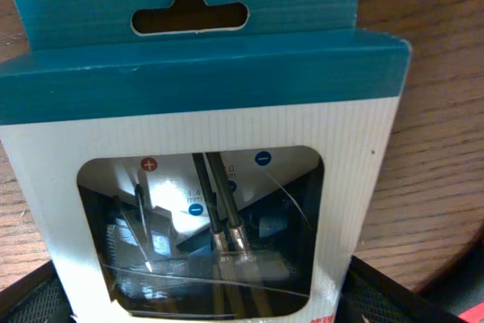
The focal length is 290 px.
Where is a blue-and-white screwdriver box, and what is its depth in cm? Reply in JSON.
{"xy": [272, 91], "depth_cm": 5.2}
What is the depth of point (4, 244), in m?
0.094
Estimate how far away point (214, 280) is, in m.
0.076
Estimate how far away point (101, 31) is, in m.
0.061
